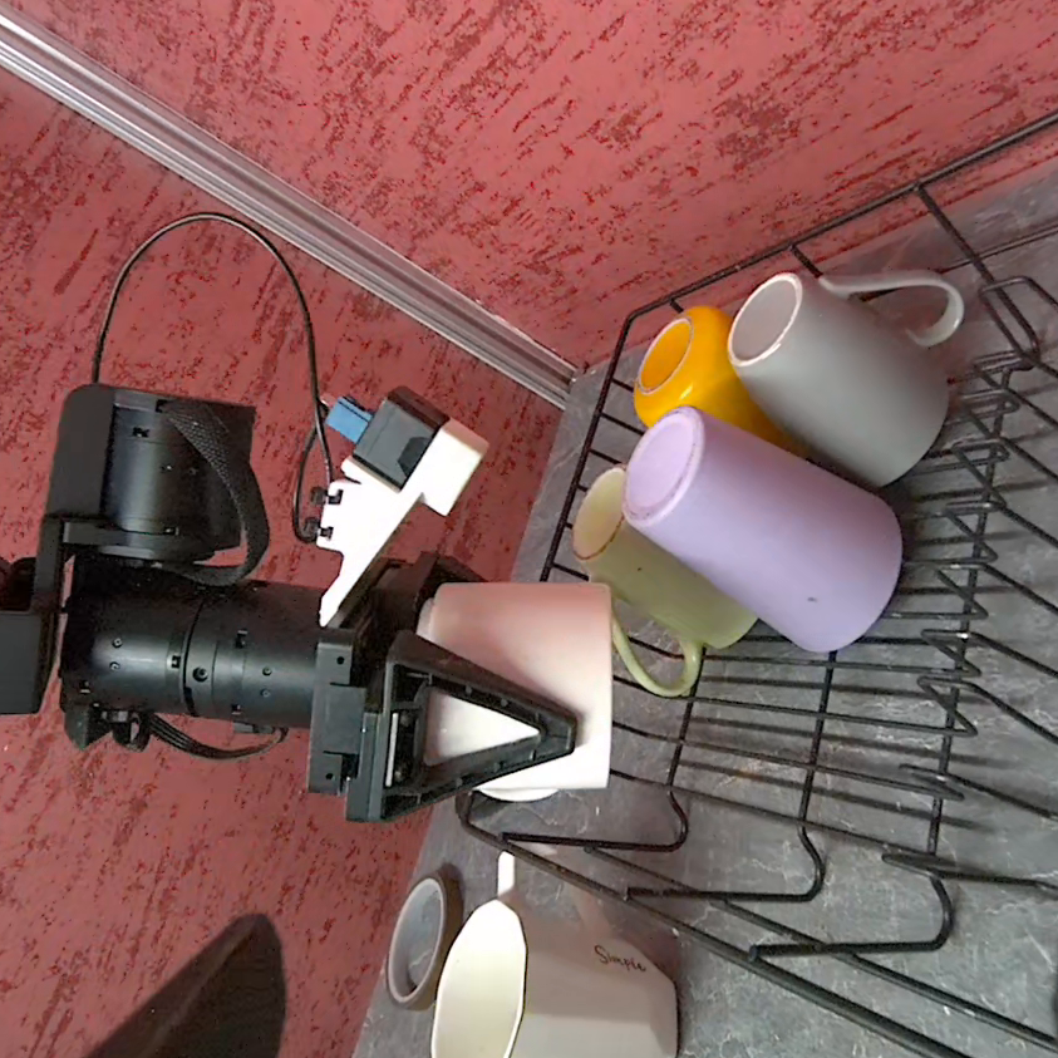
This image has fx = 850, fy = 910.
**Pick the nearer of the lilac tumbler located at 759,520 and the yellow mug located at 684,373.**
The lilac tumbler

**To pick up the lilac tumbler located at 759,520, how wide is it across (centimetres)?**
Around 7.2 cm

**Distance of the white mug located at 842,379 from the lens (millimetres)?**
Around 423 mm

